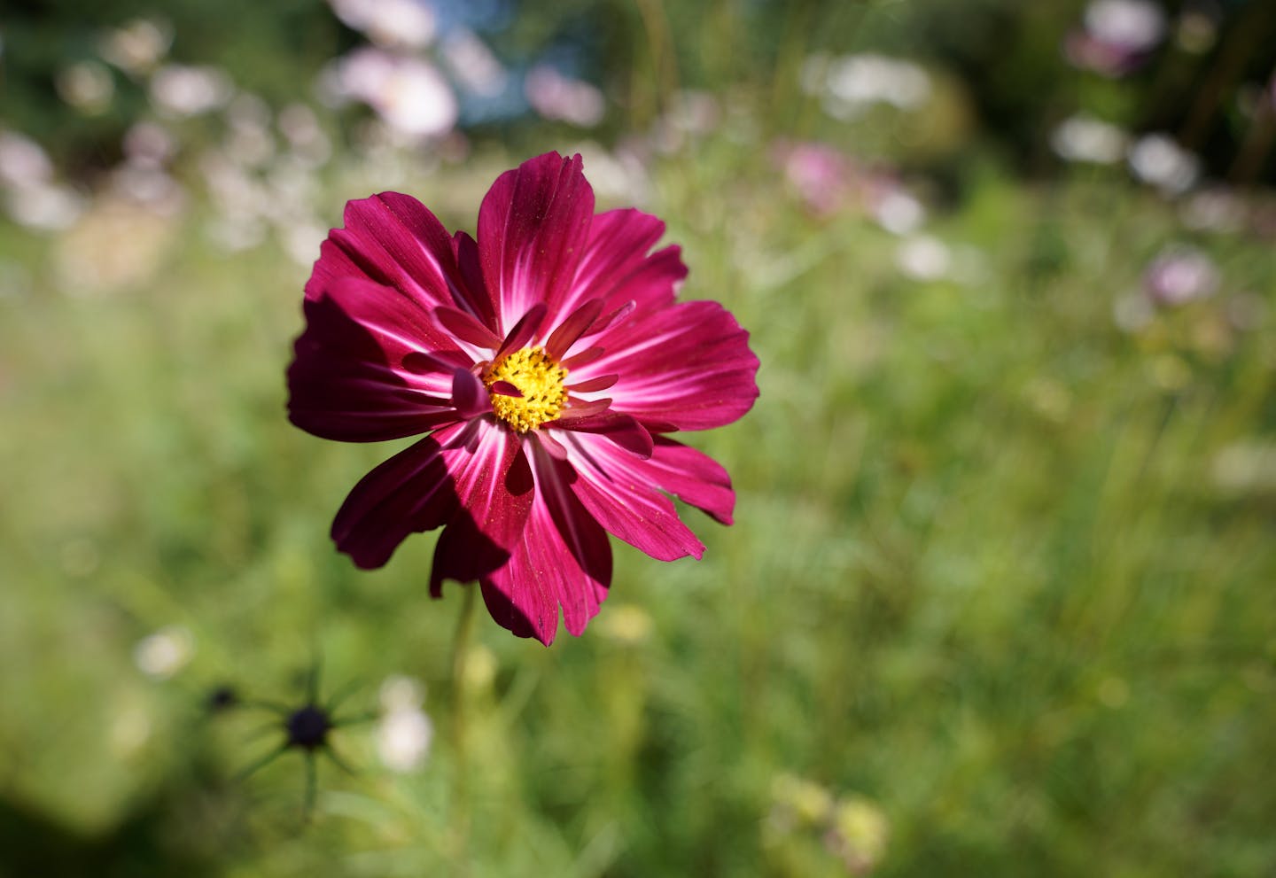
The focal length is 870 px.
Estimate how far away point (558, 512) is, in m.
0.133
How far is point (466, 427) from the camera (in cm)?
13.3
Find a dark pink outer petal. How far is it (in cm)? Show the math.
Position in the image: (551, 562)
Edges: (539, 638), (567, 467)
Span in pixels = √((567 − 539)² + (638 − 467)²) = 173 px
Actual span ≈ 2.6 cm
Depth = focal length × actual span ÷ span in pixels = 870 × 2.6 ÷ 173 = 13.1 cm
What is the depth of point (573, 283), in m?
0.139
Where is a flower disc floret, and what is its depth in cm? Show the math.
Position in the image: (531, 388)
Edges: (522, 350), (532, 429)
Span in pixels = √((532 − 522)² + (429 − 350)²) = 80 px
Actual span ≈ 1.3 cm
Depth = focal length × actual span ÷ span in pixels = 870 × 1.3 ÷ 80 = 14.1 cm
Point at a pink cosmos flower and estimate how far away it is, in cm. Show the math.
Position in the image: (518, 391)
Edges: (346, 226), (698, 555)
Span in pixels = √((698 − 346)² + (555 − 226)²) = 482 px
Actual span ≈ 7.3 cm
Depth = focal length × actual span ÷ span in pixels = 870 × 7.3 ÷ 482 = 13.2 cm
